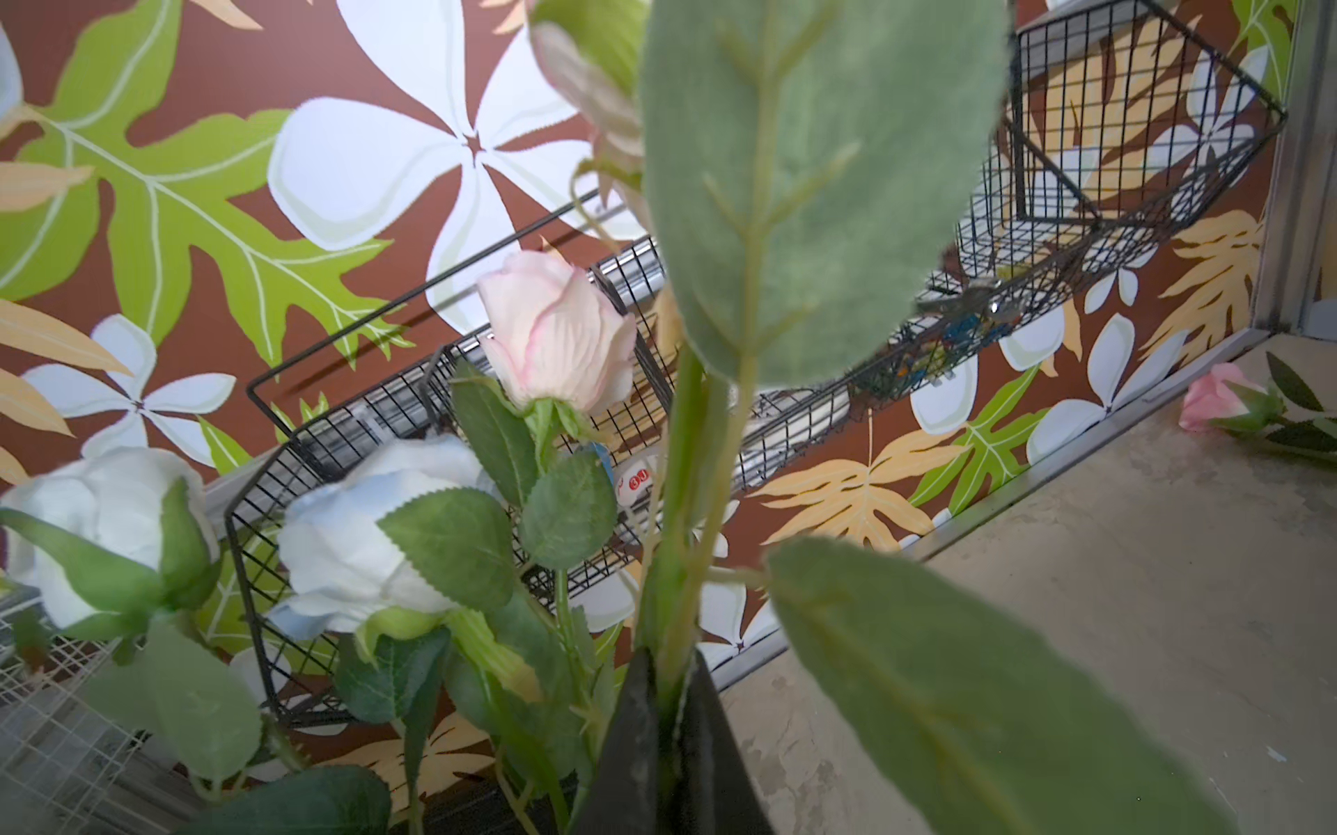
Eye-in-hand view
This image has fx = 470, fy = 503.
More than 30 mm wide: is that true of the pink rose at (559,343)?
(1) Yes
(2) No
1
Give me the range from the camera to the pink rose at (559,343).
(1) 733 mm
(2) 363 mm
(3) 180 mm
3
